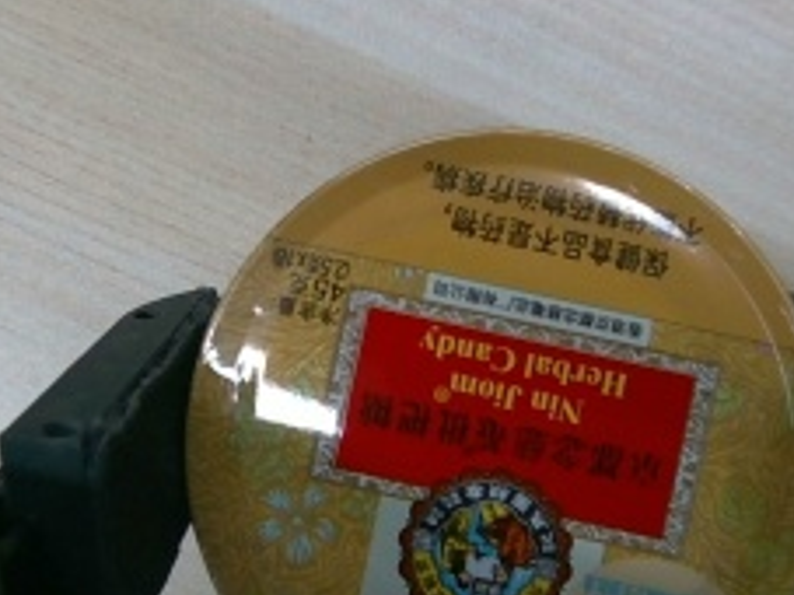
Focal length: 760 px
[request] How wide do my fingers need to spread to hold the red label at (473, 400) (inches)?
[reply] 0.5 inches
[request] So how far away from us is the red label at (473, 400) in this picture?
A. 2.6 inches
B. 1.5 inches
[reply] A. 2.6 inches
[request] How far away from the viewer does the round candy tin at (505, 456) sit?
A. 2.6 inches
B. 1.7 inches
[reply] A. 2.6 inches
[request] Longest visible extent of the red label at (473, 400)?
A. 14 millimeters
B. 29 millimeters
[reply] B. 29 millimeters
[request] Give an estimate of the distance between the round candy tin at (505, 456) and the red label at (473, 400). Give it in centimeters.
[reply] 0.6 centimeters
